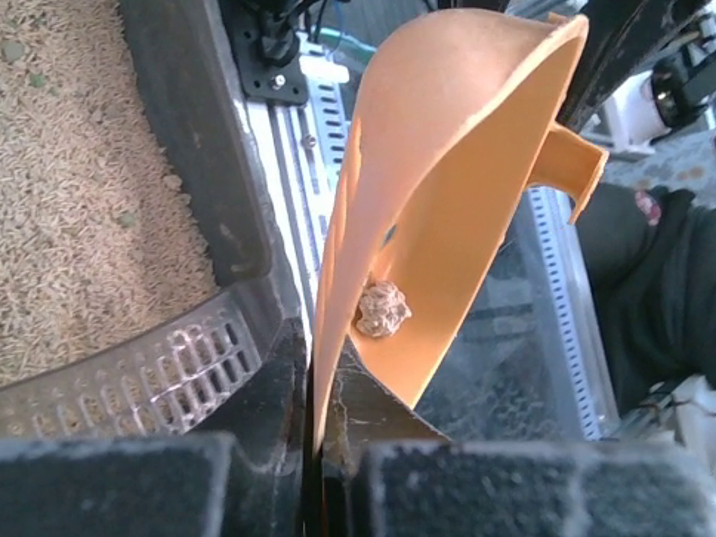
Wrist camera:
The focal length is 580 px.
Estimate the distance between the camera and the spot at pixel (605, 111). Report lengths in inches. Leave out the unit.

38.1

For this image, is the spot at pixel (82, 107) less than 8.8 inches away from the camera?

No.

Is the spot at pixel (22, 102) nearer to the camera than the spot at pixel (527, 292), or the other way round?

spot at pixel (22, 102)

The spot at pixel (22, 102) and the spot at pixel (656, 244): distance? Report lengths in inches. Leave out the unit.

39.5

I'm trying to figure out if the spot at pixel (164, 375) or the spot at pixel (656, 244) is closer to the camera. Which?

spot at pixel (164, 375)

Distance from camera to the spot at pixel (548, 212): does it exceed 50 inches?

No.

